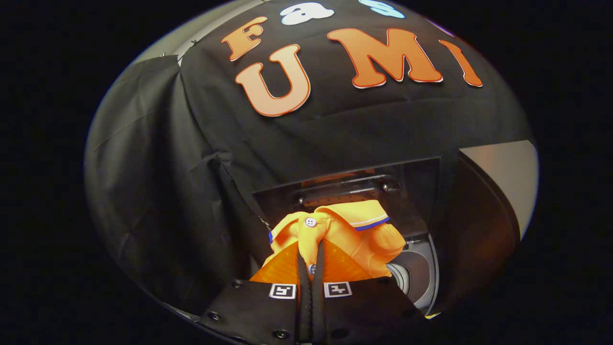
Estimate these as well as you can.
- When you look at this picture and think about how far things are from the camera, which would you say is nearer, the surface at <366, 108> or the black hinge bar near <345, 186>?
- The black hinge bar near <345, 186> is closest.
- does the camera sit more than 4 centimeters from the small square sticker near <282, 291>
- yes
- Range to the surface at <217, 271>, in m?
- Somewhere near 0.593 meters.
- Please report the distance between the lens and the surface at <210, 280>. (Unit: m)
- I'd estimate 0.525 meters.
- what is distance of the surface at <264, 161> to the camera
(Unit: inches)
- It's roughly 30.1 inches from the lens.
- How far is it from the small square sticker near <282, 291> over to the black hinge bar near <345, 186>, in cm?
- About 24.0 centimeters.
